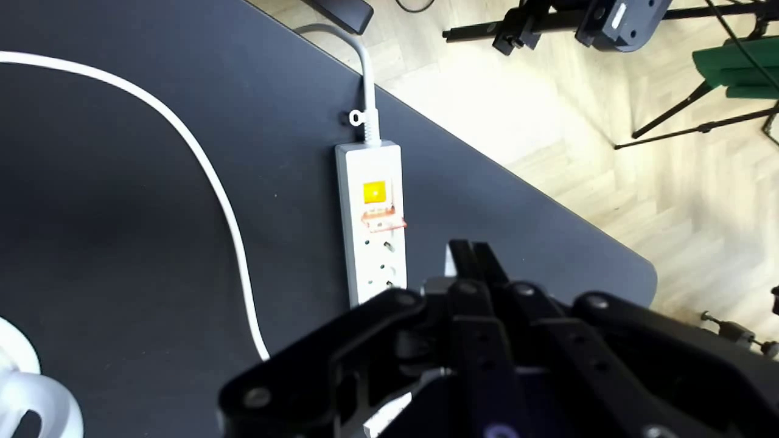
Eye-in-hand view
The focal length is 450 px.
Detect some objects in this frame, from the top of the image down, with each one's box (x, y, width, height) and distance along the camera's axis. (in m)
white cable: [295, 23, 86, 124], 0.389 m
green folding chair: [615, 30, 164, 119], 1.195 m
white power strip: [335, 141, 72, 166], 0.384 m
white kettle: [0, 318, 83, 120], 0.314 m

